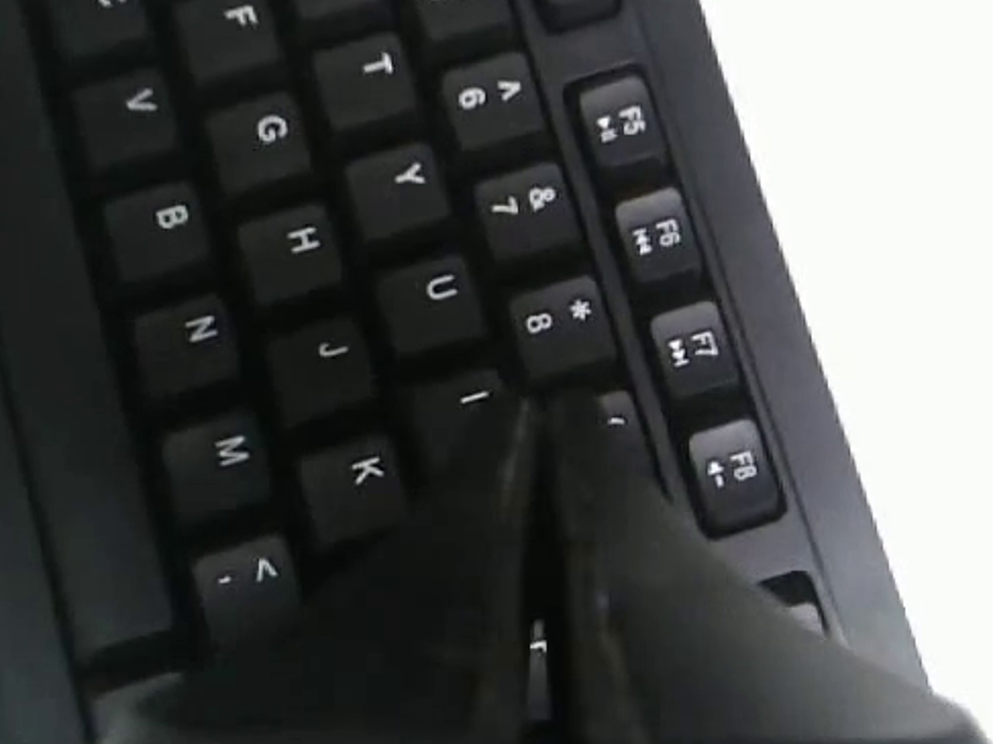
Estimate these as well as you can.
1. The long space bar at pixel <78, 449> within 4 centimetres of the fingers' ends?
no
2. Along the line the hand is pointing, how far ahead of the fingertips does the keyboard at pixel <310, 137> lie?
about 5.9 centimetres
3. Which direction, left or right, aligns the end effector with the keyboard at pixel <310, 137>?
left
